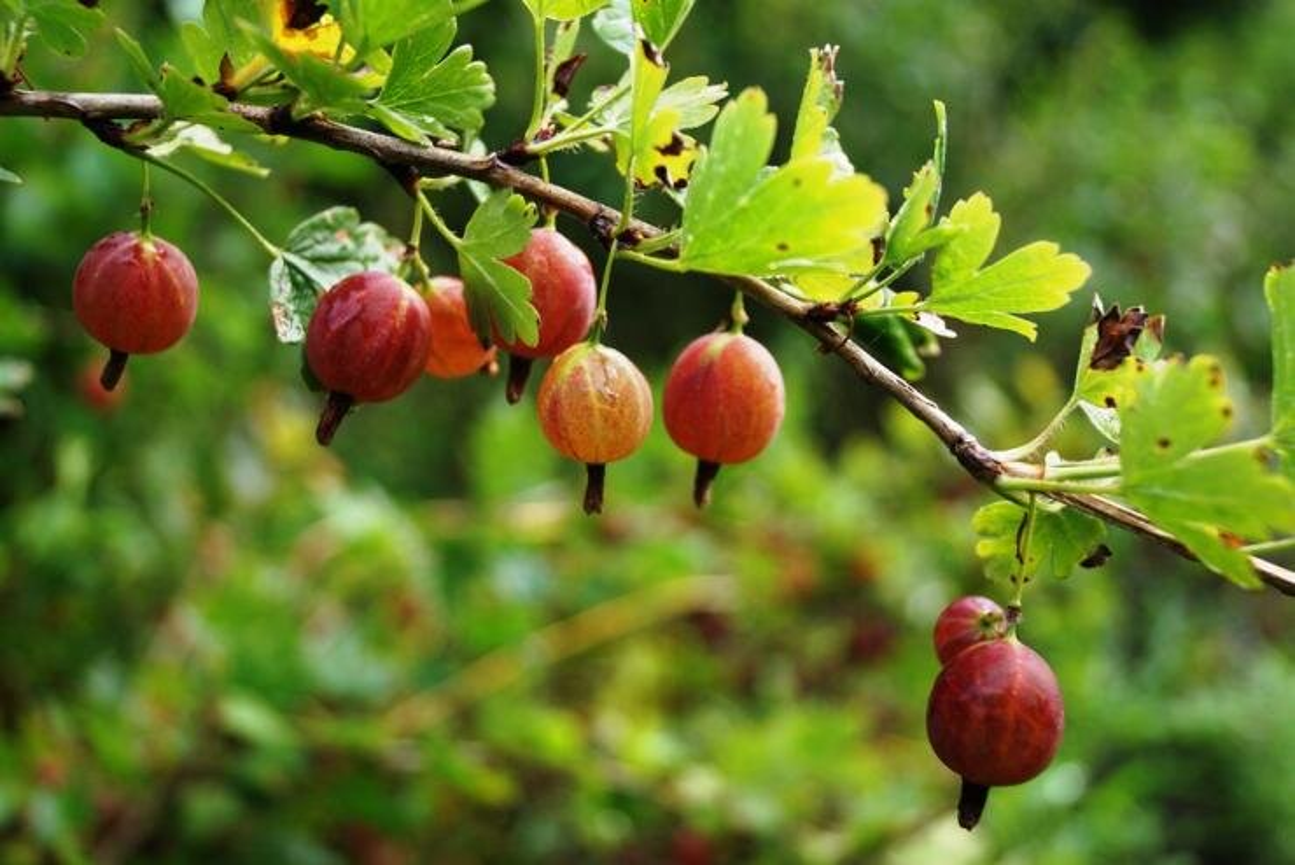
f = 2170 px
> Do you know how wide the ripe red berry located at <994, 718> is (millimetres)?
16 mm
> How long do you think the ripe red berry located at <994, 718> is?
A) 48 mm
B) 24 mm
B
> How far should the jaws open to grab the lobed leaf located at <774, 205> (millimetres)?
22 mm
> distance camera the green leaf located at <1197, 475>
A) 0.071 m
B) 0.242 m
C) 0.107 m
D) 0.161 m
B
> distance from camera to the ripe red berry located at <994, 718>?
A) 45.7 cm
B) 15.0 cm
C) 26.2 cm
C
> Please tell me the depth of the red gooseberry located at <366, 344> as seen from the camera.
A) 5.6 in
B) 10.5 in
B
